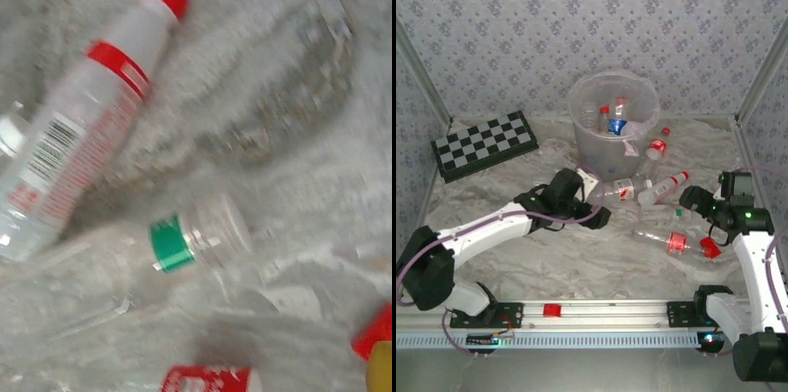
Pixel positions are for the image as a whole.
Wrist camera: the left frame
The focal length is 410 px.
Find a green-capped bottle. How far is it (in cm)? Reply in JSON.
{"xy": [177, 243], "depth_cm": 21.8}
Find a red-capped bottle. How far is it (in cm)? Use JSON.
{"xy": [89, 117], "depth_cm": 24.4}
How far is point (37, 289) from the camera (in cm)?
30.5
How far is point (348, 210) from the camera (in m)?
0.235
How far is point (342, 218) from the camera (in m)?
0.236
